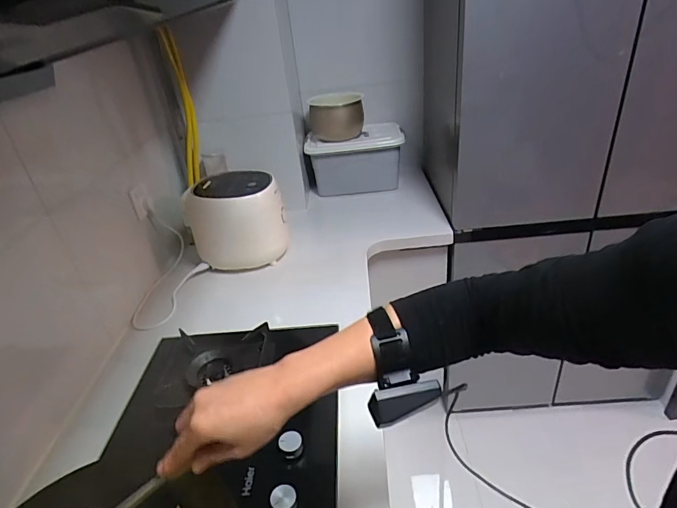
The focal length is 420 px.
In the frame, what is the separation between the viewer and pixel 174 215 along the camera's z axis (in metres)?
1.295

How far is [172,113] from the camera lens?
1277mm

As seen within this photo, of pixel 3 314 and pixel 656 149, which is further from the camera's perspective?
pixel 656 149

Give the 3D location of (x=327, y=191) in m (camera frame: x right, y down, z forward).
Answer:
(-0.043, -0.254, 1.722)

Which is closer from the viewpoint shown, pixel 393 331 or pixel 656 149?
pixel 393 331

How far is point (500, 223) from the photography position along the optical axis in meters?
1.356

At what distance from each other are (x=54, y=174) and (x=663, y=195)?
195.0 centimetres

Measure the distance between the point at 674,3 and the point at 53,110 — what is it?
5.503 ft

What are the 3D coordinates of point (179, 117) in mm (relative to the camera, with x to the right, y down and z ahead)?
(-486, -417, 1295)

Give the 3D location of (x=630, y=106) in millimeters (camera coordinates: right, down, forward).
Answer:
(810, -408, 1172)

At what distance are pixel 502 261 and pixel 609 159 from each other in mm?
431

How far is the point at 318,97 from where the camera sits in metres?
1.599

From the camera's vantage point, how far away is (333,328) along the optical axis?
1.005 meters

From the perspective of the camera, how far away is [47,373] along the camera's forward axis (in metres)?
1.061

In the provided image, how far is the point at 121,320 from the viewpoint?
3.571 ft

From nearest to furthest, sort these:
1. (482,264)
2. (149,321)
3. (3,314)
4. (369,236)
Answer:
(3,314)
(149,321)
(482,264)
(369,236)

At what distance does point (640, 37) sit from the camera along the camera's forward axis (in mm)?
1064

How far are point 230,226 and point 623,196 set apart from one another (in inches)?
47.34

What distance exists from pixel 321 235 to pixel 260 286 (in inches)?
12.24

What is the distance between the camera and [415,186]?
172.9 centimetres

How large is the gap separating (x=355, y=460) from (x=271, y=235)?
739mm

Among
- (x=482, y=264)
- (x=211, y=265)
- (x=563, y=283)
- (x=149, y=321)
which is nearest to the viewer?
(x=563, y=283)
